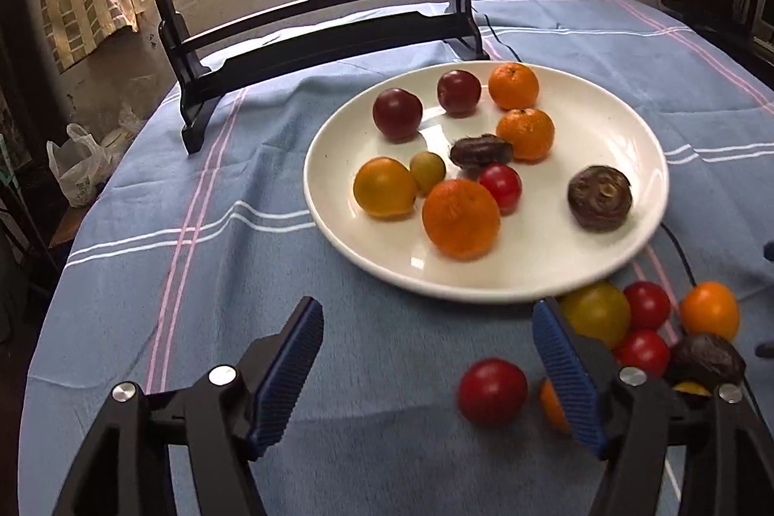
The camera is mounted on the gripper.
Which way should the camera pan to push the white plate at [543, 255] further from the centre of the view, right or left? left
Would a gripper nudging the dark brown fruit at [598, 191] straight to the image's vertical midline push it left or right? left
From the camera's view, which of the two is not the rightmost: the orange at [460, 213] or the dark brown fruit at [598, 191]? the orange
With a gradient filter shading the upper part of the frame, which of the dark brown fruit at [598, 191] or the cherry tomato at [493, 390] receives heavier shading? the dark brown fruit
